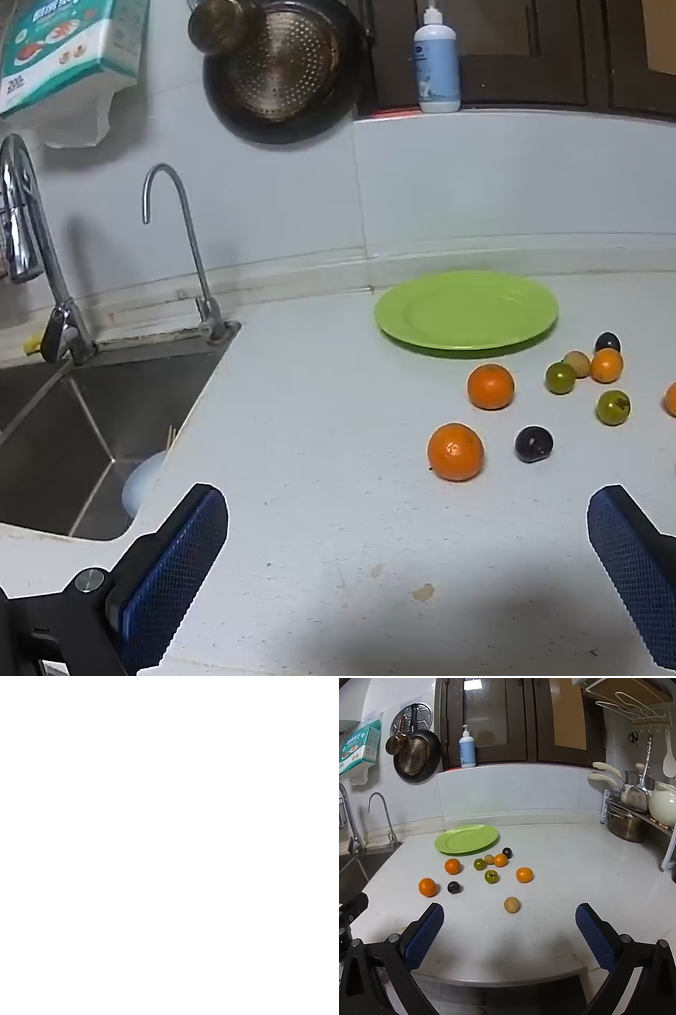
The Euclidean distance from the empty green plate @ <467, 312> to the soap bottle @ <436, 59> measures 35 cm.
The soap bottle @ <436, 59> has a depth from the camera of 49 cm.
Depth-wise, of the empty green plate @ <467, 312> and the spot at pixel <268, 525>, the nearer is the spot at pixel <268, 525>.
